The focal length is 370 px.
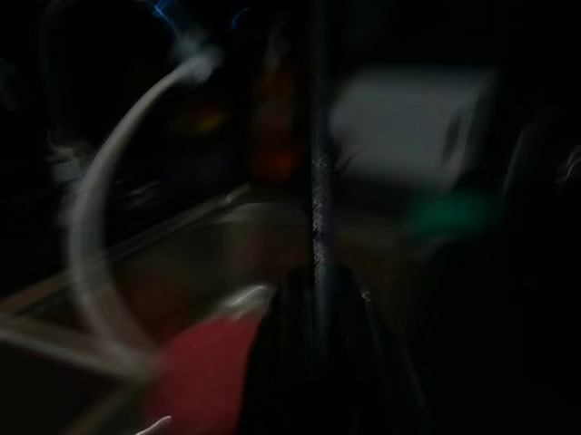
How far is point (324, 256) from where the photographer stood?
8.7 cm

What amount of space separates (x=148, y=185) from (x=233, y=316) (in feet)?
0.873

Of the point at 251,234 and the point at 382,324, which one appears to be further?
the point at 251,234

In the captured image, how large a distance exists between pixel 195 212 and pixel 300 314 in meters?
0.539

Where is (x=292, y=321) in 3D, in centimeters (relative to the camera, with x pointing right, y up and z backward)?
(0.0, -2.3, -7.8)

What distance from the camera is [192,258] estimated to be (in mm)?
578

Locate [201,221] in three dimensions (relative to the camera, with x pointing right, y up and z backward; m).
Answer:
(-0.146, -0.012, -0.586)

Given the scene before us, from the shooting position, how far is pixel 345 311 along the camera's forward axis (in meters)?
0.078

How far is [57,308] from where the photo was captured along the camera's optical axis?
41.4 centimetres

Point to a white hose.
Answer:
(100, 180)

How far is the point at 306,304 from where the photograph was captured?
0.263ft

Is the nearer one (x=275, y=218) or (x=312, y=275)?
(x=312, y=275)

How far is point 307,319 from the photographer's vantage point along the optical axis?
77 mm

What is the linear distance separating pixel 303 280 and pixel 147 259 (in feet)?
1.558

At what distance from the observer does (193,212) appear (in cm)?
59.1

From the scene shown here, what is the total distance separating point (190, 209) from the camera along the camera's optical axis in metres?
0.591

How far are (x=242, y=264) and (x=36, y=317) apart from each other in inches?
12.37

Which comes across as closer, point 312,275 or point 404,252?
point 312,275
